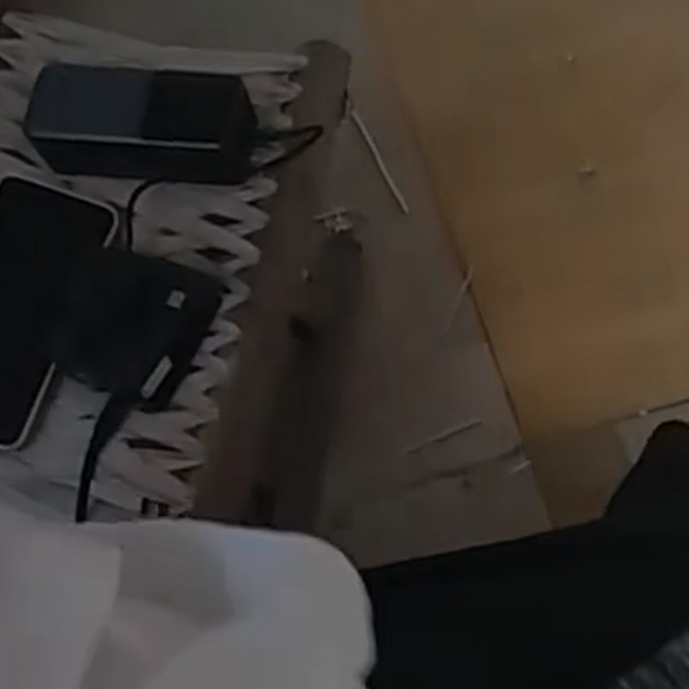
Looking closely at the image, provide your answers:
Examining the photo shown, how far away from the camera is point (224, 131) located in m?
0.61

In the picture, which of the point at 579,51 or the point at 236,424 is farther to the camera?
the point at 579,51

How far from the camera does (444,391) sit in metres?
0.88

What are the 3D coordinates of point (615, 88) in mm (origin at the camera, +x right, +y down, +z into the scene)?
(304, -287, 1099)

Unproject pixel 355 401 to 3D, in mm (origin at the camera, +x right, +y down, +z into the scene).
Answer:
(9, 47, 856)

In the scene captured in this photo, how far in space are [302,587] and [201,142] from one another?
0.33 metres

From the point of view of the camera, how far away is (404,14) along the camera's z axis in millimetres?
954

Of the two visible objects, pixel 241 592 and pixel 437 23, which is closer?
pixel 241 592

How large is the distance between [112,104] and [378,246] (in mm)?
378

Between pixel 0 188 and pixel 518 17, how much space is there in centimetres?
60.7

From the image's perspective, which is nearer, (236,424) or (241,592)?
(241,592)

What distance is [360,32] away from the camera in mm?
963

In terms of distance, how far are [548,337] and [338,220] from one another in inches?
8.91

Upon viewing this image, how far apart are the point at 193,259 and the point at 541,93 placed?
597mm

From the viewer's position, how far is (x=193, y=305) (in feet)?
1.87

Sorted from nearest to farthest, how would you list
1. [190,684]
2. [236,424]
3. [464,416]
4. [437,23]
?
1. [190,684]
2. [236,424]
3. [464,416]
4. [437,23]

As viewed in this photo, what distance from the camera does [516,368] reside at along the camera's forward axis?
894mm

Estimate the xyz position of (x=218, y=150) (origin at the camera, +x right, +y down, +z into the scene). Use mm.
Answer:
(-74, -115, 588)

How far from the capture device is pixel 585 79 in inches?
42.61

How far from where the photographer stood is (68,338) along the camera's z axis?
0.60 m

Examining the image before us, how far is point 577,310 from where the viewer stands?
89.7 cm

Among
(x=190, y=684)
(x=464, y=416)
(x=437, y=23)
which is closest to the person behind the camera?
(x=190, y=684)

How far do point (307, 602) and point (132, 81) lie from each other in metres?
0.40
